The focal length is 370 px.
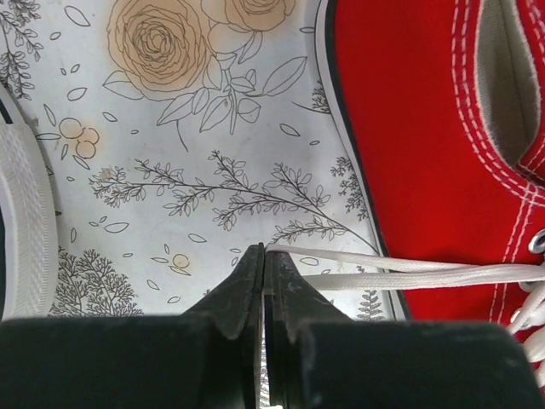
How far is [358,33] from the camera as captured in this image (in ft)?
0.348

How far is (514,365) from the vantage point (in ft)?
0.100

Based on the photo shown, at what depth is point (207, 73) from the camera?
141 millimetres

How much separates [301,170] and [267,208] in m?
0.022

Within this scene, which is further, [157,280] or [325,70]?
[157,280]

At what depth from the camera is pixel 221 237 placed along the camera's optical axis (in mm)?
163

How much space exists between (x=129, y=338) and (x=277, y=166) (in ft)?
0.408

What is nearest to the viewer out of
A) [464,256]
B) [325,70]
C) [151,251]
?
[464,256]

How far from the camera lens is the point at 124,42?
0.452 ft

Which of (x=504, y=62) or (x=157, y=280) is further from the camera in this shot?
(x=157, y=280)

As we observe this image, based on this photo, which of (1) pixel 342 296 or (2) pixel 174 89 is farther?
(1) pixel 342 296

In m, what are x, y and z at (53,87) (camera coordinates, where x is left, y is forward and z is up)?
(0.086, 0.144, 0.046)

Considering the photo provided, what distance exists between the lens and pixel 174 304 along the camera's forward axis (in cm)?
17.6

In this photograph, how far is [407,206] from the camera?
11.8cm

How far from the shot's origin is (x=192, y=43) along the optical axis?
0.451ft

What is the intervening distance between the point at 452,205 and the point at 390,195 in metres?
0.019

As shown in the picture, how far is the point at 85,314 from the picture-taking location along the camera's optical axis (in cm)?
17.9

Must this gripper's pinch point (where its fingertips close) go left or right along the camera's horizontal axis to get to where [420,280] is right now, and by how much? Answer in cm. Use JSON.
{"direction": "right", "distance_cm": 5.2}

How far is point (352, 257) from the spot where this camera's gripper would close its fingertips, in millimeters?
35

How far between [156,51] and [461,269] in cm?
13.4

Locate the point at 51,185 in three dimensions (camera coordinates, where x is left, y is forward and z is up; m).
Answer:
(0.095, 0.157, 0.008)

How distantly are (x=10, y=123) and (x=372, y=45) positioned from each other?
13.1 centimetres

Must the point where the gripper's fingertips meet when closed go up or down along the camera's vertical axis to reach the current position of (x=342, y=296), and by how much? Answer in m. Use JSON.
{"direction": "down", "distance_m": 0.023}

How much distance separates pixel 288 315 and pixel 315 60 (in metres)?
0.100

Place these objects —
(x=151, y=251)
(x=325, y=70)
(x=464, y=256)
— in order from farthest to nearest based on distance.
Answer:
(x=151, y=251) > (x=325, y=70) > (x=464, y=256)

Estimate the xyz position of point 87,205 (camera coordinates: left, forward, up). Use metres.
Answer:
(0.081, 0.160, -0.001)

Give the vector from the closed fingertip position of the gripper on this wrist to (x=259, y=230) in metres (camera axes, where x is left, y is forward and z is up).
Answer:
(0.005, 0.013, 0.009)
